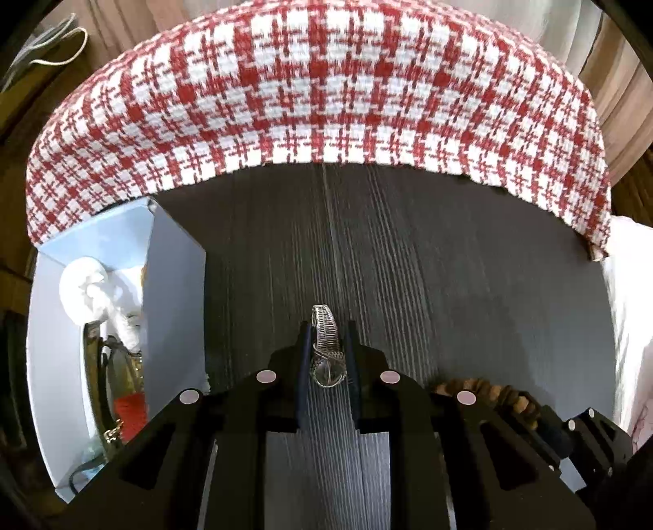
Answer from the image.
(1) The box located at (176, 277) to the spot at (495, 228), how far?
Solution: 221 mm
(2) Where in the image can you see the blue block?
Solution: not found
